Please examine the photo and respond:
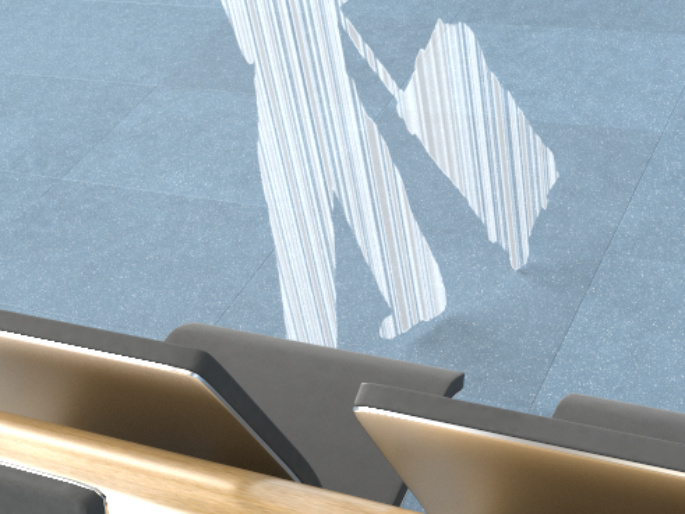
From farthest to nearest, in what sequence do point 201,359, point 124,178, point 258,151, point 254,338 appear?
point 124,178, point 258,151, point 254,338, point 201,359

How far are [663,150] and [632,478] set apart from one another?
6.68 ft

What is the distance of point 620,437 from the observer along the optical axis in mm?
1006

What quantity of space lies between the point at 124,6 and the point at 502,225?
2.05m

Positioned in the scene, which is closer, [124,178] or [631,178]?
[631,178]

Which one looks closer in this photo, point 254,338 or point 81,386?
point 81,386

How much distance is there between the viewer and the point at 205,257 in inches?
114

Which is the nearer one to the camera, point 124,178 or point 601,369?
point 601,369

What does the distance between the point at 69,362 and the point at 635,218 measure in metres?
1.74

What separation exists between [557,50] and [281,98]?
1.51m

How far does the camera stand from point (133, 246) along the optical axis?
2.98 metres

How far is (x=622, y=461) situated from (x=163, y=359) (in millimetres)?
451

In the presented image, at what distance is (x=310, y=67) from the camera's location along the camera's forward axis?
83.1 inches

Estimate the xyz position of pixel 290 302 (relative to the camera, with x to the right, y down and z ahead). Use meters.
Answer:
(-0.10, 0.08, 2.30)

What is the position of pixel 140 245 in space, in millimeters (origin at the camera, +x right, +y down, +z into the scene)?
(-488, -28, 2983)

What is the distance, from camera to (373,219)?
234 cm

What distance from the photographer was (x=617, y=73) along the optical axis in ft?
10.7

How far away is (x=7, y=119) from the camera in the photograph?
11.9 feet

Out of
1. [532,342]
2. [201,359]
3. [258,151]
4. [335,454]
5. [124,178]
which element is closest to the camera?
[201,359]

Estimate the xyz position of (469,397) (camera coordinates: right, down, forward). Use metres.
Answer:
(0.24, 0.27, 2.37)

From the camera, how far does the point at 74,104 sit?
3.64 meters

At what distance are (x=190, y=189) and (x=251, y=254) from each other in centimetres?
37

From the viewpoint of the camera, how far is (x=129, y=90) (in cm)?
365
